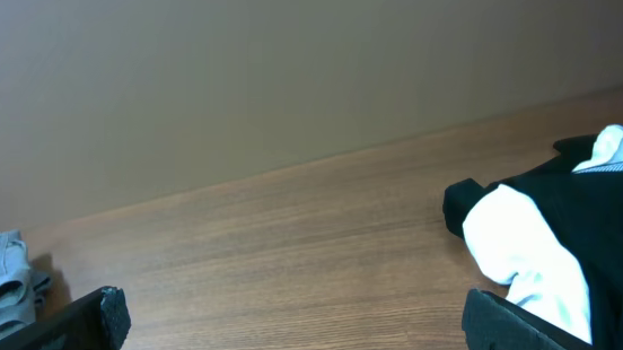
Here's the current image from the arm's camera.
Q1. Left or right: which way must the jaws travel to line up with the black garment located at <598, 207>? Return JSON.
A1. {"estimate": "right"}

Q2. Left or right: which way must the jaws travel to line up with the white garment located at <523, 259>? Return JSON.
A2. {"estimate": "right"}

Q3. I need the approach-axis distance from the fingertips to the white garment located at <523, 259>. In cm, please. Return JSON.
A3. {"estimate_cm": 15.2}

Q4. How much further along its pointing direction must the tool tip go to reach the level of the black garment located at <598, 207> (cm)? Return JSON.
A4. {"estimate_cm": 20.0}

